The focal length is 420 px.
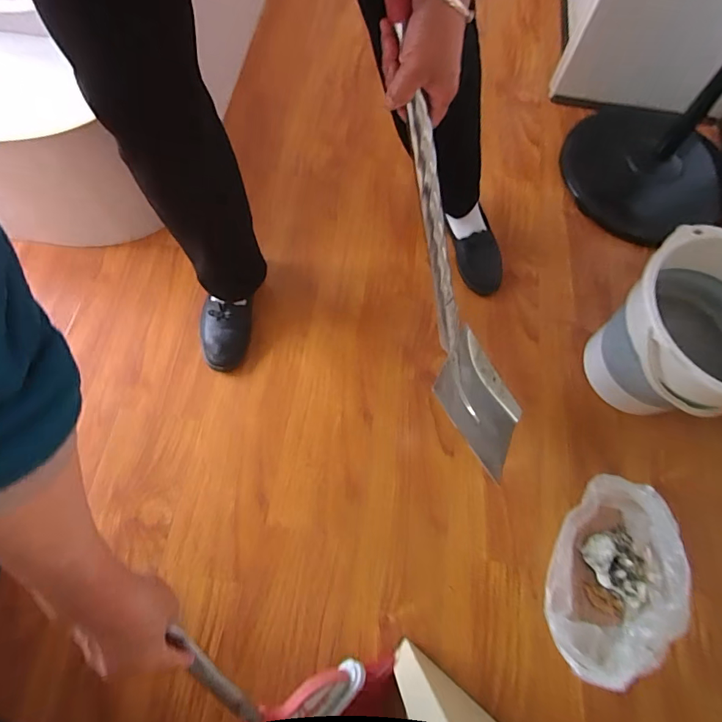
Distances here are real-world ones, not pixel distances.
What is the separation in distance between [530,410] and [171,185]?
65.5cm

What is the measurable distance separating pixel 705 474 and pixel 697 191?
1.934ft

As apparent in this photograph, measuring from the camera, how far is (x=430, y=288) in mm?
840

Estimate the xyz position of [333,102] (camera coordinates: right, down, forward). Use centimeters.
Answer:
(-6.6, -62.5, 102.7)

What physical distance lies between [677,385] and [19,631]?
1.006 meters

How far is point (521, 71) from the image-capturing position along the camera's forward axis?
3.569 feet

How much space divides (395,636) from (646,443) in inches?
21.59

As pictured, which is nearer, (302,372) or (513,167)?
(302,372)

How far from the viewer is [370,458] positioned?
0.732 metres

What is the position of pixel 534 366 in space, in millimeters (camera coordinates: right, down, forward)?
(323, 10, 789)

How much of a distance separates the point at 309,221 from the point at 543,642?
855 millimetres

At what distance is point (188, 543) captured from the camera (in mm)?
673

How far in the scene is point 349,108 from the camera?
40.09 inches

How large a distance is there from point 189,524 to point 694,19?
4.256 feet

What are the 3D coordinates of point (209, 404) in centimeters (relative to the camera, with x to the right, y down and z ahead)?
(-26.8, 7.6, 75.2)

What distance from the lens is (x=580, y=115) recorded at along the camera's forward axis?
1.020m

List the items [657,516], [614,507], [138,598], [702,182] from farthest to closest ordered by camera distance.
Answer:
1. [702,182]
2. [614,507]
3. [657,516]
4. [138,598]

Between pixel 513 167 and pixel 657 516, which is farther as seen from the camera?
pixel 513 167

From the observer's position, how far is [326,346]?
0.802 metres

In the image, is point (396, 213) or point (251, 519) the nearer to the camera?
point (251, 519)

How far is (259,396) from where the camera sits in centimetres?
76.5

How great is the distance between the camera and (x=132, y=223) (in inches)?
32.36

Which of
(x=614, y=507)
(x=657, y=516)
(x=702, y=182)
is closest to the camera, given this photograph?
(x=657, y=516)
